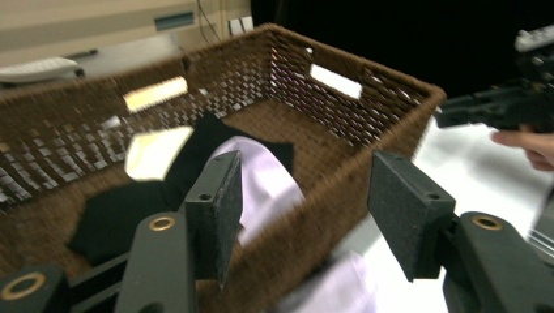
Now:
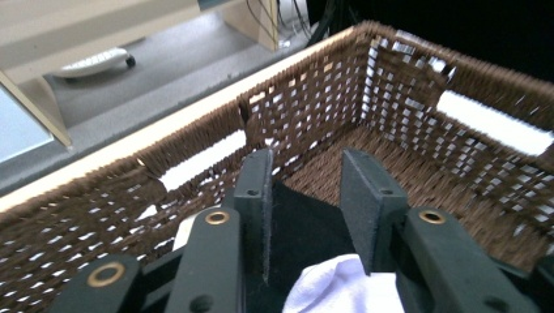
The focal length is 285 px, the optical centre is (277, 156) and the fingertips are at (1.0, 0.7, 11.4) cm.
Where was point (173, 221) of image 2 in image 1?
[129, 132]
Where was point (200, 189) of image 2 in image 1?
[150, 114]
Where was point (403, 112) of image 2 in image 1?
[294, 83]
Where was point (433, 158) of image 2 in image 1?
[313, 113]
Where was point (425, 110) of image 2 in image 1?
[305, 78]
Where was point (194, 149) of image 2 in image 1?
[150, 81]
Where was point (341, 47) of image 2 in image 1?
[253, 36]
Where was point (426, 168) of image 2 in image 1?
[310, 121]
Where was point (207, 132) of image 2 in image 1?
[160, 71]
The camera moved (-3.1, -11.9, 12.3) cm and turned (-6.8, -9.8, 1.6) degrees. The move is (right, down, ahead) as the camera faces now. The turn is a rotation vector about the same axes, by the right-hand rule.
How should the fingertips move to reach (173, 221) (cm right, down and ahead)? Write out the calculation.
In image 1: (129, 132)
Lens distortion: small
With the camera's turn undone = (129, 132) rotated by (6.8, 9.8, -1.6) degrees = (184, 104)
Shift in y = 104 - 221 = -117 px
Pixels from centre = 104 - 156 = -52 px
Depth = (focal length * move down - pixels from centre * move ahead) / shift = (285 * (-11.9) - (-52) * 12.3) / (-117) = (-3391.5 - (-639.6)) / (-117) = -2751.9 / (-117) = 23.5 cm
Right of the camera = (x - centre x) * depth / focal length = (173 - 277) * 23.5 / 285 = -8.6 cm
Down from the camera = (y - centre y) * depth / focal length = (221 - 156) * 23.5 / 285 = 5.4 cm
From the fingertips = (right, down, depth) - fingertips = (-8.6, 5.4, 23.5) - (1.0, 0.7, 11.4) = (-9.6, 4.7, 12.1) cm
Is that point where the fingertips would close? no
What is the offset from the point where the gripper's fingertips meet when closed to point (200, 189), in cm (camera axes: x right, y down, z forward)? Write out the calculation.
In image 1: (150, 114)
Lens distortion: small
With the camera's turn undone = (150, 114) rotated by (6.8, 9.8, -1.6) degrees = (201, 85)
Shift in y = 85 - 189 = -104 px
Pixels from centre = 85 - 156 = -71 px
Depth = (focal length * move down - pixels from centre * move ahead) / shift = (285 * (-11.9) - (-71) * 12.3) / (-104) = (-3391.5 - (-873.3)) / (-104) = -2518.2 / (-104) = 24.2 cm
Right of the camera = (x - centre x) * depth / focal length = (200 - 277) * 24.2 / 285 = -6.5 cm
Down from the camera = (y - centre y) * depth / focal length = (189 - 156) * 24.2 / 285 = 2.8 cm
From the fingertips = (right, down, depth) - fingertips = (-6.5, 2.8, 24.2) - (1.0, 0.7, 11.4) = (-7.5, 2.1, 12.8) cm
Is that point where the fingertips would close? no
